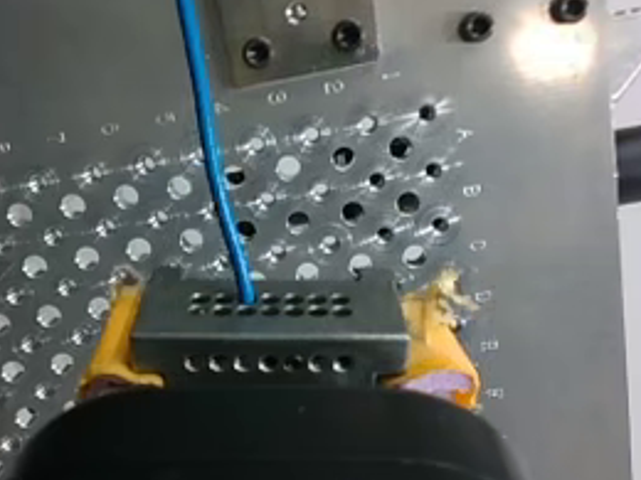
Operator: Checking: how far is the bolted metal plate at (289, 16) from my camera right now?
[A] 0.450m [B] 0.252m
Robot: [B] 0.252m
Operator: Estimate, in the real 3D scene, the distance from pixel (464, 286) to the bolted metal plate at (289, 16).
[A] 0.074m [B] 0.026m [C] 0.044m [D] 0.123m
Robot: [D] 0.123m
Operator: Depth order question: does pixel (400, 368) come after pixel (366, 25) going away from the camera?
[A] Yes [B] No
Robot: [B] No
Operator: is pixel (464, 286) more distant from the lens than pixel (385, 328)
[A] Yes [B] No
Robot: [A] Yes
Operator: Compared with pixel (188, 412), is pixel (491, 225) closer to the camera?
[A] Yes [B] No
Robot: [B] No
